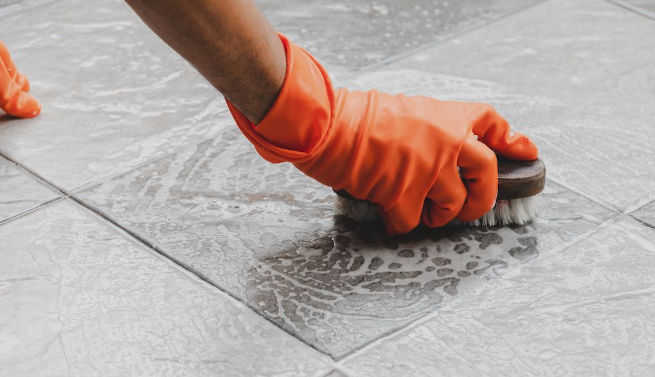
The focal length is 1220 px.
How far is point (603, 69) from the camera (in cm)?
110.0
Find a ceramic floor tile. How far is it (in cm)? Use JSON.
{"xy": [307, 241], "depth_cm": 88.4}
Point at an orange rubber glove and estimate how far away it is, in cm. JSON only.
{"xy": [387, 145], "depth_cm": 84.4}
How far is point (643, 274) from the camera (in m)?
0.846
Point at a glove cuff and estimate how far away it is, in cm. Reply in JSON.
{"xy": [294, 112], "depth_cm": 82.2}
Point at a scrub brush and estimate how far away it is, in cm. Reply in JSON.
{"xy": [504, 210], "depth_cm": 88.7}
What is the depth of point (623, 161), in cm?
96.7
